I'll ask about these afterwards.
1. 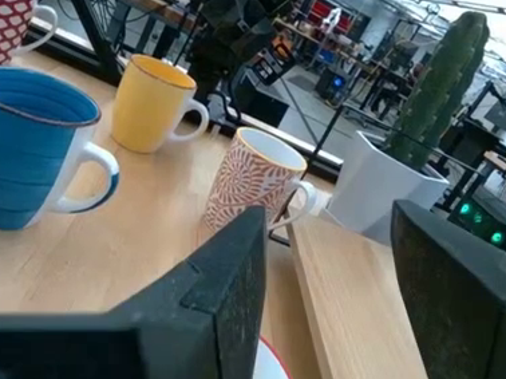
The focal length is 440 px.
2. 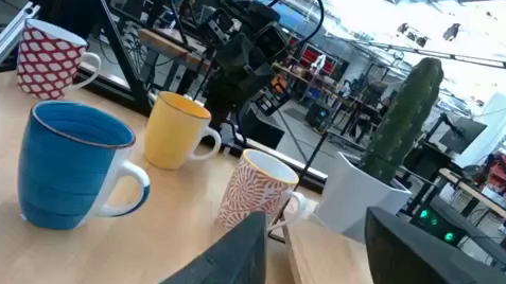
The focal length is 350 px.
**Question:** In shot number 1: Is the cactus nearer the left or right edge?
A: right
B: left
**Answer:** A

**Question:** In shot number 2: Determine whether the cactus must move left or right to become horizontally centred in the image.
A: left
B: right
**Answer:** A

